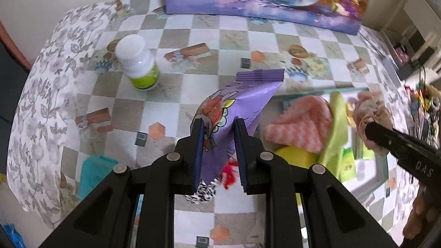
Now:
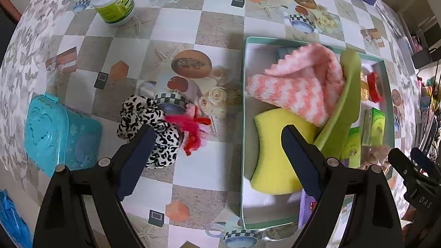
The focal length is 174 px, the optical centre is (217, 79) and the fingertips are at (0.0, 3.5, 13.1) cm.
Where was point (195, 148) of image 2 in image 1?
[232, 183]
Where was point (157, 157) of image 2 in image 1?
[203, 194]
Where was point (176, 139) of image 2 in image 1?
[216, 179]
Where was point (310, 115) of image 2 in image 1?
[309, 147]
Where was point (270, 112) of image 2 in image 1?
[281, 150]
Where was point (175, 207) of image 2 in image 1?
[217, 230]
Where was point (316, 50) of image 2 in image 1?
[309, 99]
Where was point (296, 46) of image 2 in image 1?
[295, 97]
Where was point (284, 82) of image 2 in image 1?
[288, 127]
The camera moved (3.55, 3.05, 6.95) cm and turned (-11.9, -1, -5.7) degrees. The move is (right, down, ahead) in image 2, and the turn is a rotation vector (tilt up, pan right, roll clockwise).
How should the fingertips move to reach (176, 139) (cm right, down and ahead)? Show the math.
Match in image 1: (216, 179)
Lens distortion: large, but it has little effect on this depth
Without the rotation = (216, 179) rotated by (11.9, 1, 5.7) degrees = (212, 135)
Parallax in x = 212 − 176 = 36 px
Pixels from centre = 212 − 217 = -5 px
Depth = (focal length × move right − pixels from centre × move ahead) / parallax = (174 × 3.55 − (-5) × 6.95) / 36 = (617.7 − (-34.75)) / 36 = 652.45 / 36 = 18.1 cm
Right of the camera ≈ -4.5 cm
Down from the camera ≈ 6.7 cm
From the fingertips = (right, down, depth) − fingertips = (-4.5, 6.7, 18.1) − (0.0, 3.5, 13.1) = (-4.5, 3.2, 5.0) cm
Is that point where the fingertips would close? no
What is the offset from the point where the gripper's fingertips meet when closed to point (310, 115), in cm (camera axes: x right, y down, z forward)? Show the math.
Match in image 1: (309, 147)
Lens distortion: too large to triangulate
Depth ≈ 15.7 cm
Right of the camera ≈ 9.5 cm
Down from the camera ≈ 3.7 cm
From the fingertips = (right, down, depth) − fingertips = (9.5, 3.7, 15.7) − (0.0, 3.5, 13.1) = (9.5, 0.2, 2.6) cm
Is that point where the fingertips would close? no
